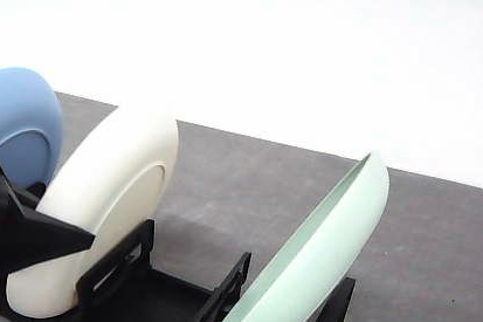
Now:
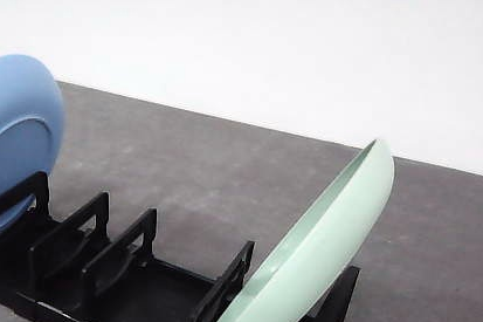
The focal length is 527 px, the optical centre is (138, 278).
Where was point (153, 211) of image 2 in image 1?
[151, 221]
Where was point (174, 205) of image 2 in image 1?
[172, 216]
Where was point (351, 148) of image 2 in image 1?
[348, 159]
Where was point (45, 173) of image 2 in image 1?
[43, 184]
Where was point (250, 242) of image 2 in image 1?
[247, 253]
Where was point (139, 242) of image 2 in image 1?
[137, 253]
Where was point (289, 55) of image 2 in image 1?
[286, 68]
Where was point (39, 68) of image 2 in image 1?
[37, 80]
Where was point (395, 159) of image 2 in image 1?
[391, 171]
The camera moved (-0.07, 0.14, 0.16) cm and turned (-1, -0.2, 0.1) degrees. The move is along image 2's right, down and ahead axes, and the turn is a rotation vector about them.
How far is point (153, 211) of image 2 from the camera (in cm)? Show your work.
In image 1: (151, 221)
Lens distortion: small
Corrected for the turn = (151, 221) rotated by (1, 0.2, -0.1) degrees = (153, 212)
Disparity in y = 212 - 211 = 1 px, too small to triangulate
Depth by eye ≈ 45.7 cm
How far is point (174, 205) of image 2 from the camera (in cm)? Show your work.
In image 1: (172, 216)
Lens distortion: small
Corrected for the turn = (172, 216) rotated by (1, 0.2, -0.1) degrees = (174, 207)
Disparity in y = 207 - 205 = 2 px, too small to triangulate
Depth by eye ≈ 59.9 cm
